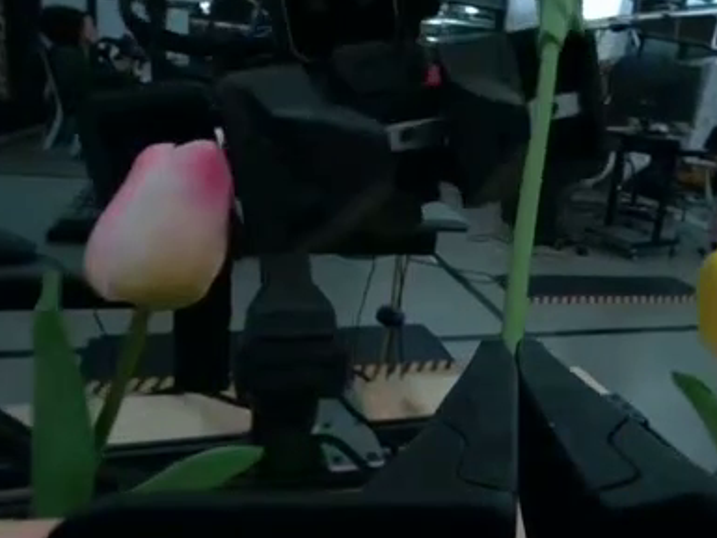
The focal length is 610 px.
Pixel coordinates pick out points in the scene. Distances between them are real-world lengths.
[request] How much is the distance from pixel 32,32 to pixel 470,257?
[reply] 4.07 meters or so.
[request] Using depth, how far is pixel 630,272 from pixel 658,298?
[reply] I get 0.52 meters.
[request] does pixel 304,363 sit further than 0.3 meters away from the lens
True or false?
[reply] true
[request] camera to pixel 244,339 distance pls
[reply] About 0.48 meters from the camera.
[request] Pick the nearer of pixel 470,257 and pixel 263,110.
[reply] That would be pixel 263,110.
[request] In terms of distance to the camera, which is greater: pixel 32,32 or pixel 658,298?
[reply] pixel 32,32
[request] Estimate how far pixel 304,363 lies from pixel 244,339 in the physical scene.
[reply] Somewhere around 0.05 meters.
[request] From this vantage point, how far off is pixel 630,272?
[reply] It's about 3.93 meters away.
